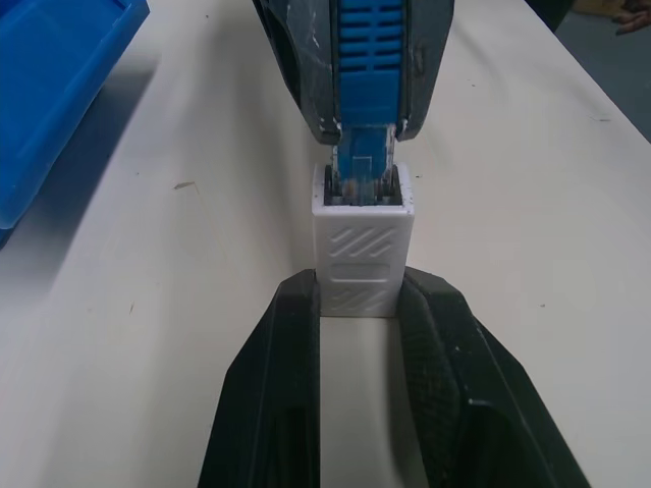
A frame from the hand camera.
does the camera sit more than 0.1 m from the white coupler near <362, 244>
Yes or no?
No.
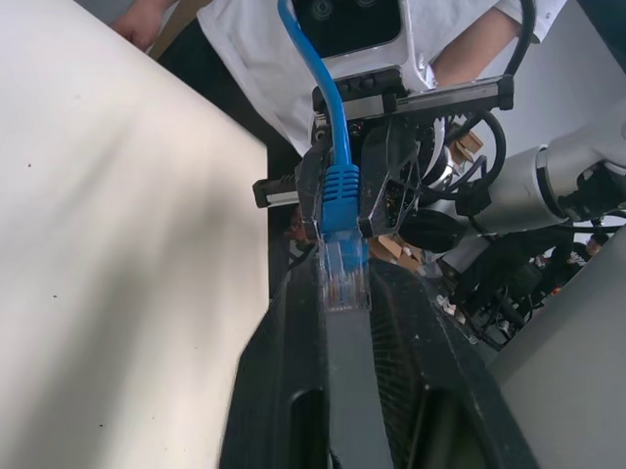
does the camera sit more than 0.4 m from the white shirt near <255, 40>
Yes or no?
Yes.
